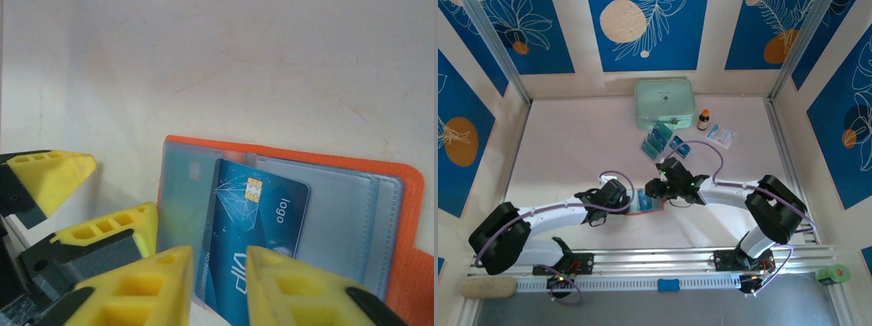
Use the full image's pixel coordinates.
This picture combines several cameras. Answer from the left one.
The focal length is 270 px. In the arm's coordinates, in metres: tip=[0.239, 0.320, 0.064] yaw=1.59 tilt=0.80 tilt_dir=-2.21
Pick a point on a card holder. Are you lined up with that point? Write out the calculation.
Card holder: pixel (413, 272)
Going straight down, the gripper lands at: (274, 233)
Offset right in the picture ≈ 0.054 m
Offset up in the picture ≈ -0.007 m
Picture right, in the arm's axes = (cos(yaw), sin(yaw)) = (cos(1.59), sin(1.59)) = (-0.019, 1.000)
Picture up, in the arm's axes = (-sin(yaw), cos(yaw)) = (-1.000, -0.019)
Move = offset right * picture right + offset up * picture up = 0.054 * (-0.019, 1.000) + (-0.007) * (-1.000, -0.019) = (0.006, 0.054) m
Goal = tip + move = (0.239, 0.320) + (0.006, 0.054) = (0.245, 0.374) m
Length of the move = sqrt(0.006^2 + 0.054^2) = 0.054 m
Lined up (within 0.02 m)? 0.054 >= 0.02, so no
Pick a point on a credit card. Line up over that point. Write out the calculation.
Credit card: pixel (254, 224)
Going straight down, the gripper lands at: (274, 233)
Offset right in the picture ≈ -0.011 m
Offset up in the picture ≈ 0.002 m
Picture right, in the arm's axes = (cos(yaw), sin(yaw)) = (cos(1.59), sin(1.59)) = (-0.019, 1.000)
Picture up, in the arm's axes = (-sin(yaw), cos(yaw)) = (-1.000, -0.019)
Move = offset right * picture right + offset up * picture up = -0.011 * (-0.019, 1.000) + 0.002 * (-1.000, -0.019) = (-0.002, -0.011) m
Goal = tip + move = (0.239, 0.320) + (-0.002, -0.011) = (0.237, 0.309) m
Length of the move = sqrt((-0.002)^2 + (-0.011)^2) = 0.011 m
Lined up to begin with (within 0.02 m)? 0.011 < 0.02, so yes
